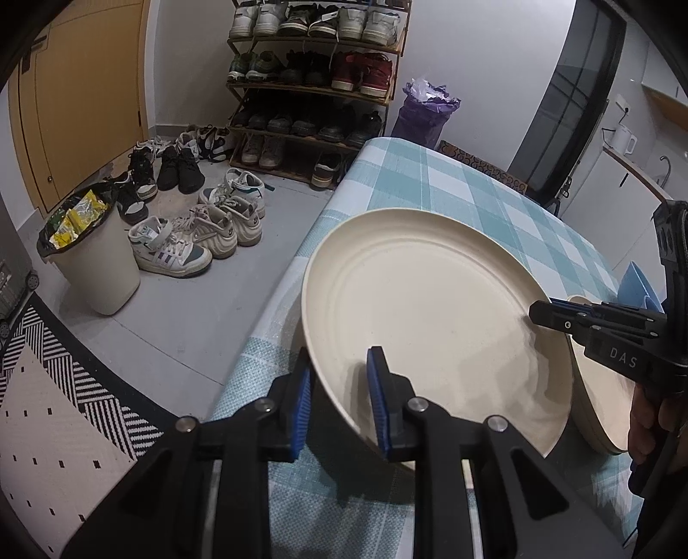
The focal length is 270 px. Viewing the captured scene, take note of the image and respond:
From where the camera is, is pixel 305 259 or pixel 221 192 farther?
pixel 221 192

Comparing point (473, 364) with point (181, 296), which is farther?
point (181, 296)

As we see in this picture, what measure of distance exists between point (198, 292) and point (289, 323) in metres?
0.624

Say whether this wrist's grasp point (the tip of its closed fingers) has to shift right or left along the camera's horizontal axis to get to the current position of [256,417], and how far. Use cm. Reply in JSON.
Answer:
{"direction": "left", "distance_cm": 2.6}

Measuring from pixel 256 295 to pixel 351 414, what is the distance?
64.9 cm

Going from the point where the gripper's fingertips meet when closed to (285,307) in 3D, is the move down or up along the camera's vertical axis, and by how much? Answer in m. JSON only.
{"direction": "up", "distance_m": 0.020}

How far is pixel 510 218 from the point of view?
1.171ft

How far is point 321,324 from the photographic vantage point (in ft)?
0.435

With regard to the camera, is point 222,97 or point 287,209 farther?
point 222,97

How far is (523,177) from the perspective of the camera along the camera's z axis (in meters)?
1.544

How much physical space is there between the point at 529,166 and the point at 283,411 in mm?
2192

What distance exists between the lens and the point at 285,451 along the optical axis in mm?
63

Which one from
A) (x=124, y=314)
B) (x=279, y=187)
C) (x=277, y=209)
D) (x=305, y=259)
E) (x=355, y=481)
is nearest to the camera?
(x=355, y=481)

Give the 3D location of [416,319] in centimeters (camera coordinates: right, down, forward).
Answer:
(4.7, 2.1, 16.1)

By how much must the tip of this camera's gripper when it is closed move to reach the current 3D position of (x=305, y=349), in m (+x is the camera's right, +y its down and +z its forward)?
(-0.016, -0.007, -0.018)

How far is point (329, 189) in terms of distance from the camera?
1.099 metres

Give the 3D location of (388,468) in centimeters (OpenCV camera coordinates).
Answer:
(2.6, 10.1, 11.8)

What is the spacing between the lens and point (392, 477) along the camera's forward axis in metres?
0.115

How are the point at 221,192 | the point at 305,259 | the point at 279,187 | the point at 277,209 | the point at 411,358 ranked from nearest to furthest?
the point at 411,358, the point at 305,259, the point at 221,192, the point at 277,209, the point at 279,187

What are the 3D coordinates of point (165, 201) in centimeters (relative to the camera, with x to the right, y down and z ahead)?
(-71.3, -34.2, 85.5)

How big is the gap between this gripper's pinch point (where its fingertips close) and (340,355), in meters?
0.001

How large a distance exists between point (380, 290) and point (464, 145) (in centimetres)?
118.7

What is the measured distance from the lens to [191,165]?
924 mm

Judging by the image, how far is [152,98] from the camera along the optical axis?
106.2 cm

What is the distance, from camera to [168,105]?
44.21 inches

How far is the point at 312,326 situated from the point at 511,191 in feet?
1.784

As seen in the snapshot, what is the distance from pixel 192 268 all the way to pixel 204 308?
126 mm
